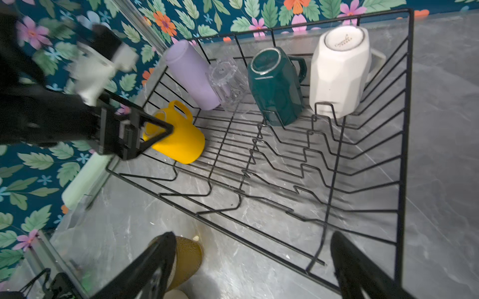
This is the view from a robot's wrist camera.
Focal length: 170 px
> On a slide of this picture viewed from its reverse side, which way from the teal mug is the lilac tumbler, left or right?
right
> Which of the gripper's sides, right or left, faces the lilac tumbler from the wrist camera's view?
left
